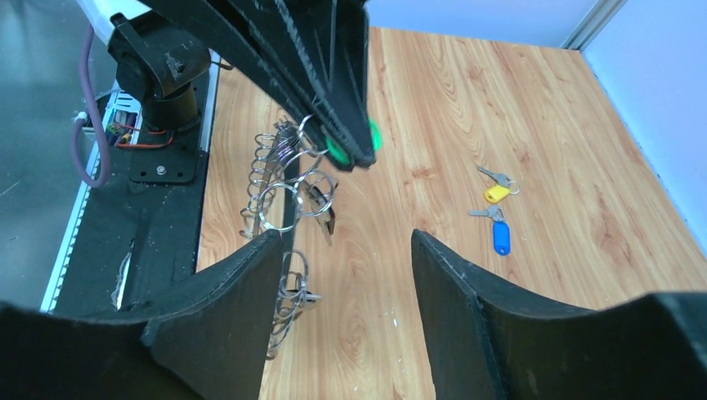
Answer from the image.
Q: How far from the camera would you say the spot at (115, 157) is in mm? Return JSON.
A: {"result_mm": 420}
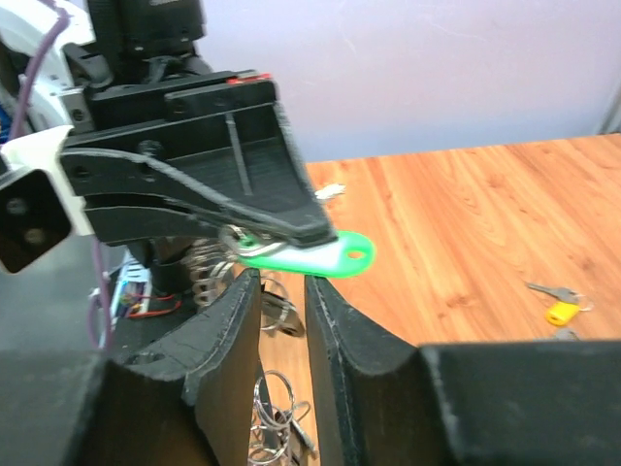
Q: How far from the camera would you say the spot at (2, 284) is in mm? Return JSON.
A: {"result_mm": 522}
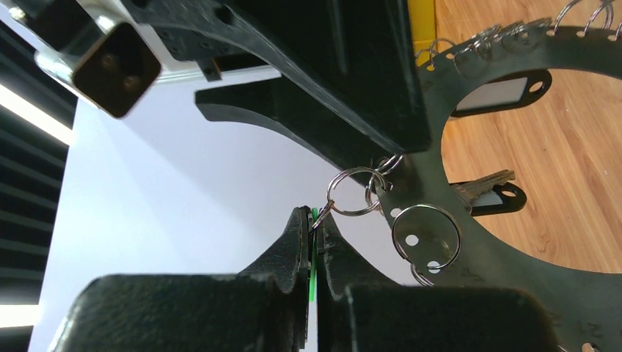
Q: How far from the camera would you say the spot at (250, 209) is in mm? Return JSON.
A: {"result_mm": 783}
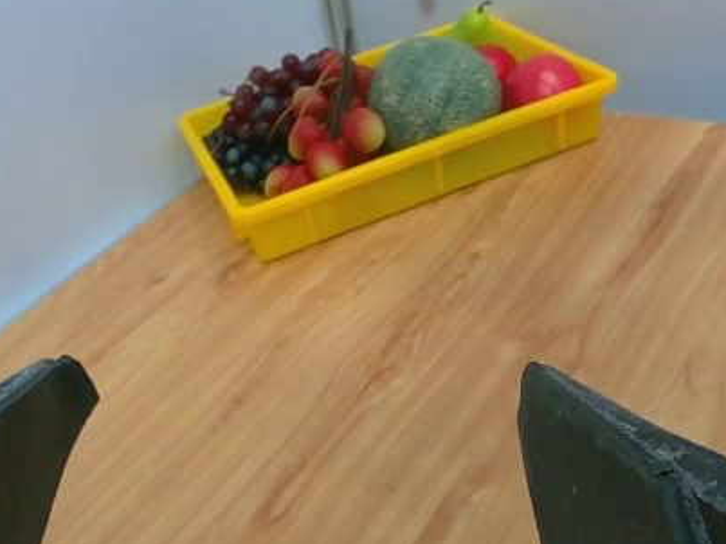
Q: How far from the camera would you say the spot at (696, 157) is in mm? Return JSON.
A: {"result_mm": 704}
